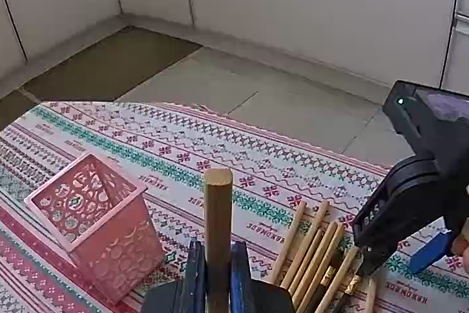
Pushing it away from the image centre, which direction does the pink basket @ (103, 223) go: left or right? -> left
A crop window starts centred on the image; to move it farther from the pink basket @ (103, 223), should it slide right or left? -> right
